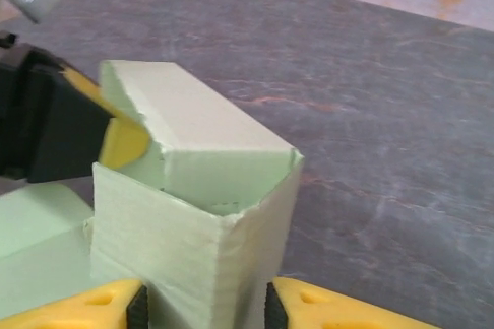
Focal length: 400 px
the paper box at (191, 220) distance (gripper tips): 2 centimetres
